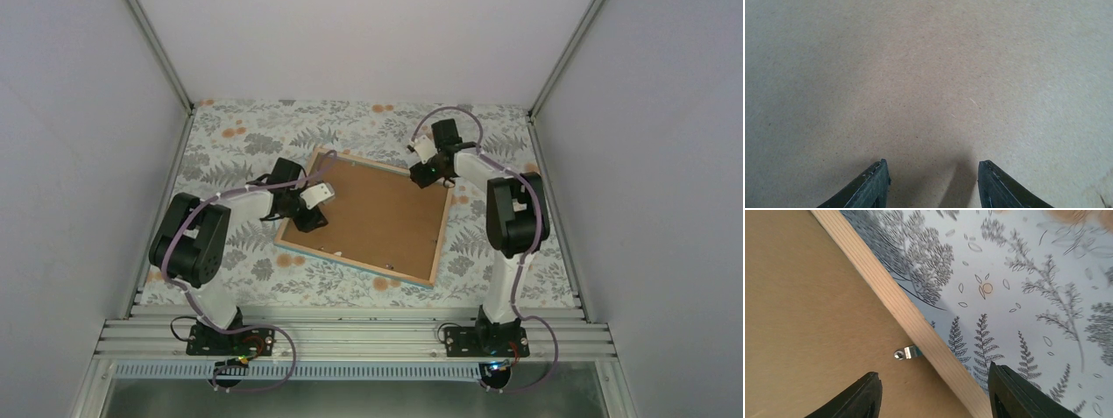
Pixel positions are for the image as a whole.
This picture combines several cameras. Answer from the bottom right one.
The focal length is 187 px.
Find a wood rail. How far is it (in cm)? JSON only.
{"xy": [888, 296], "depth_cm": 11.8}
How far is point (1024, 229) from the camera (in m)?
0.139
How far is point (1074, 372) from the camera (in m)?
0.134
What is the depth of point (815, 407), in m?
0.124
